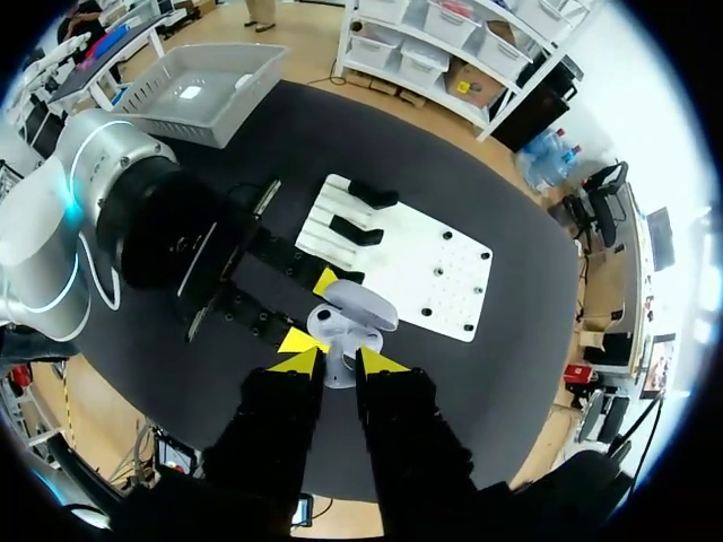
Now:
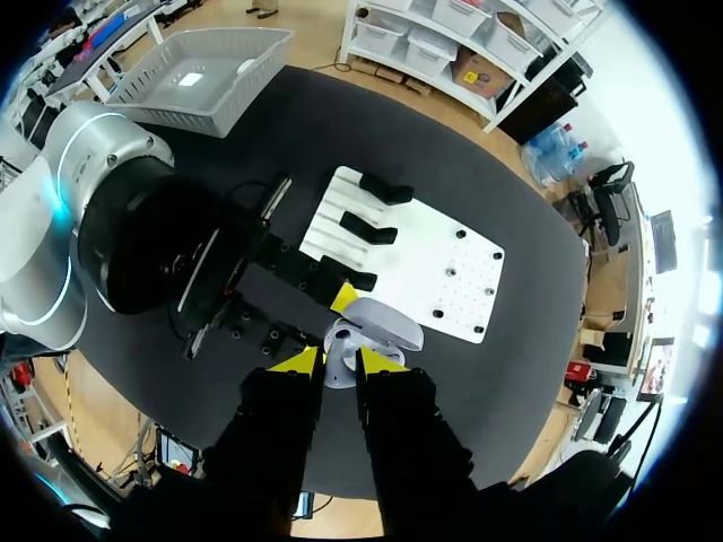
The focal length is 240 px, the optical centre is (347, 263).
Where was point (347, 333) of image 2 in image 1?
[328, 314]
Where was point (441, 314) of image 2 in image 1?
[429, 312]
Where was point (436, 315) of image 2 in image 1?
[425, 313]
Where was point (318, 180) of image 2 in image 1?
[309, 187]
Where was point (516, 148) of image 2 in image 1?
[510, 155]
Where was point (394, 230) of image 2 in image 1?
[381, 231]
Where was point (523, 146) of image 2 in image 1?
[517, 153]
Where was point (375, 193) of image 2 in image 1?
[363, 198]
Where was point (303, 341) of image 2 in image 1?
[289, 324]
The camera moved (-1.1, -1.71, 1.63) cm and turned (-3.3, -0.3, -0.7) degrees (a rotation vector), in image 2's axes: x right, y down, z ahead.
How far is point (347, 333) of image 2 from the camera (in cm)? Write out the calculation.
In image 1: (328, 314)
Lens distortion: small
Corrected for the turn = (328, 314) rotated by (3.3, 0.3, 0.7) degrees = (329, 299)
Shift in y = 299 - 333 = -34 px
Pixels from centre = 299 - 263 = 36 px
Depth = (focal length × move down - pixels from centre × move ahead) / shift = (240 × (-1.71) - 36 × 1.63) / (-34) = (-410.4 - 58.68) / (-34) = -469.08 / (-34) = 13.8 cm
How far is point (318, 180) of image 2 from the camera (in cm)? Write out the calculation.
In image 1: (309, 187)
Lens distortion: small
Corrected for the turn = (309, 187) rotated by (3.3, 0.3, 0.7) degrees = (311, 171)
Shift in y = 171 - 180 = -9 px, too small to triangulate
Depth by eye ≈ 31.0 cm
